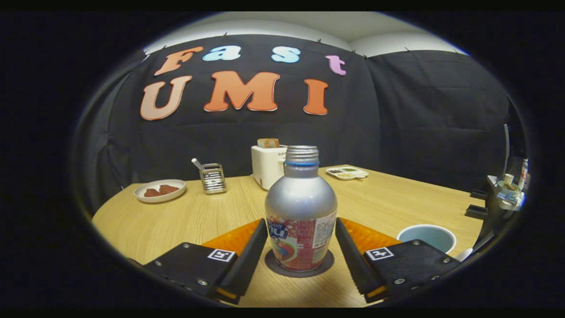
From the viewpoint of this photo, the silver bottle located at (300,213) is 11.3 centimeters away.
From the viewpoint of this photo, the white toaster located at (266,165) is 46.6 centimeters away.
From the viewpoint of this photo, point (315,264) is 13.5 centimeters away.
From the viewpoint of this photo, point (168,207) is 30.0 centimeters away.
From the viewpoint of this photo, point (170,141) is 58.9 centimeters away.
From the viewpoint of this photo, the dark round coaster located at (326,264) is 15.0 centimeters away.
